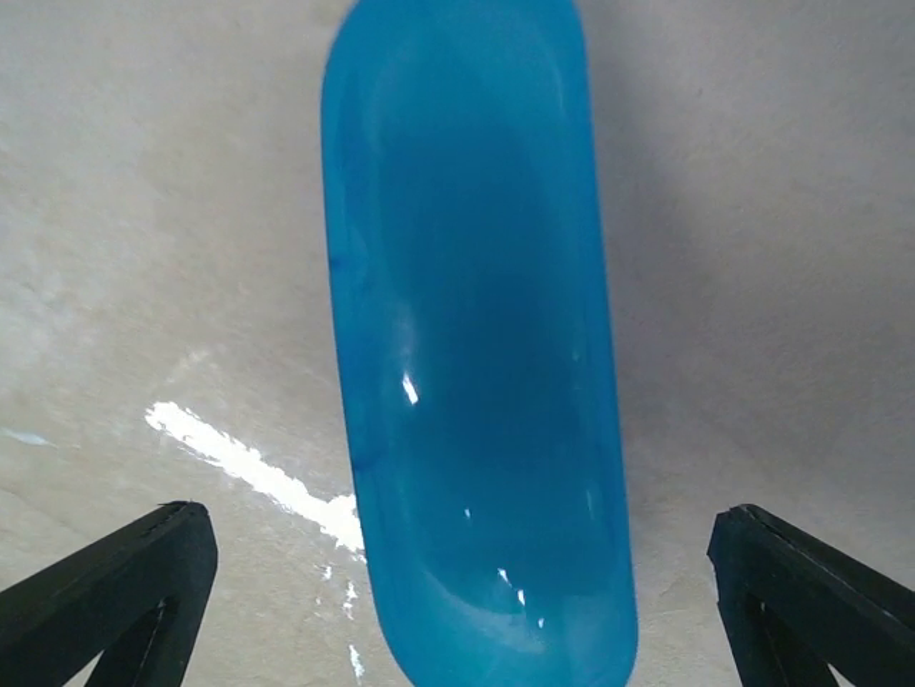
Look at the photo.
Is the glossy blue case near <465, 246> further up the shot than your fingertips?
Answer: Yes.
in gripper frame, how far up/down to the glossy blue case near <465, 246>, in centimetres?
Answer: 3.7 cm up.
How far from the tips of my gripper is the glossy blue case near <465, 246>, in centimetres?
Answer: Approximately 6.0 cm.
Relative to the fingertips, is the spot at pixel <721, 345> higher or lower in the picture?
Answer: Higher.
